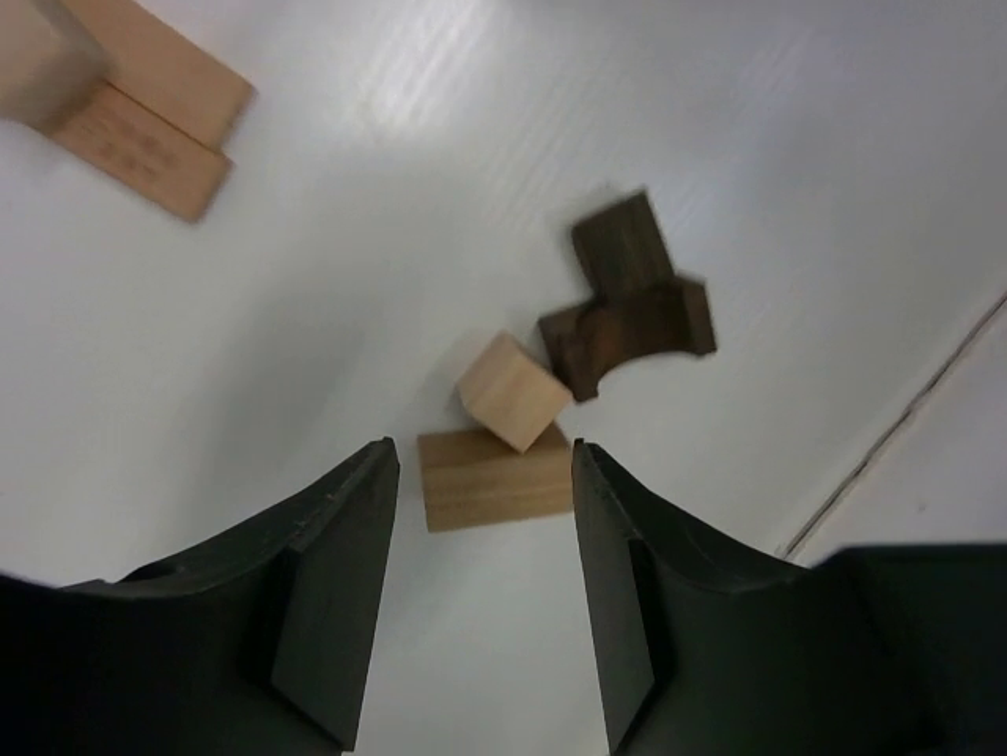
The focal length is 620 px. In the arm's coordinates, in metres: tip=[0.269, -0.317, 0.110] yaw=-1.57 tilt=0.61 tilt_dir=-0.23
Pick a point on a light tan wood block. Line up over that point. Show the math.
Light tan wood block: at (509, 392)
Going straight down, the gripper lands at: (449, 355)
Gap right in the picture ≈ 0.019 m
Gap up in the picture ≈ -0.009 m
Picture right, in the arm's axes = (cos(yaw), sin(yaw)) = (cos(-1.57), sin(-1.57)) = (0.001, -1.000)
Picture up, in the arm's axes = (-sin(yaw), cos(yaw)) = (1.000, 0.001)
Move = gap right × picture right + gap up × picture up = 0.019 × (0.001, -1.000) + (-0.009) × (1.000, 0.001) = (-0.009, -0.019) m
New position = tip + move = (0.269, -0.317) + (-0.009, -0.019) = (0.260, -0.336) m
Length of the move = √((-0.009)² + (-0.019)²) = 0.021 m
Lined up before moving (within 0.02 m)? 0.021 ≥ 0.02, so no
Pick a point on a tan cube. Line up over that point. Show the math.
Tan cube: at (54, 63)
Going straight down, the gripper lands at: (449, 355)
Gap right in the picture ≈ -0.104 m
Gap up in the picture ≈ 0.094 m
Picture right, in the arm's axes = (cos(yaw), sin(yaw)) = (cos(-1.57), sin(-1.57)) = (0.001, -1.000)
Picture up, in the arm's axes = (-sin(yaw), cos(yaw)) = (1.000, 0.001)
Move = gap right × picture right + gap up × picture up = -0.104 × (0.001, -1.000) + 0.094 × (1.000, 0.001) = (0.094, 0.104) m
New position = tip + move = (0.269, -0.317) + (0.094, 0.104) = (0.363, -0.213) m
Length of the move = √(0.094² + 0.104²) = 0.140 m
Lined up before moving (within 0.02 m)? 0.140 ≥ 0.02, so no
